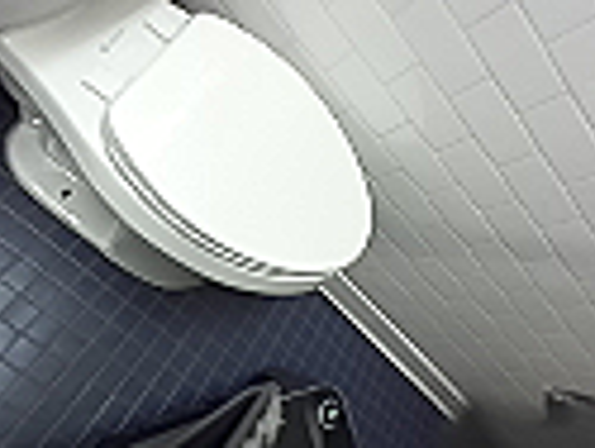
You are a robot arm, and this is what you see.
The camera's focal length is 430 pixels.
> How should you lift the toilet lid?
Grip it under the rounded front edge and swing it up gently towards the hinges at the back.
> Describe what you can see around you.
You are looking down at a white toilet with its lid closed, standing on a dark blue tiled floor. A wall of pale rectangular tiles rises beside it, with a light strip along its base. Something dark, perhaps part of a gripper, shows at the bottom of the view.
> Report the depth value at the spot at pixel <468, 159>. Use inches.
28.6 inches
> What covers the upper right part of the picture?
A white tiled wall
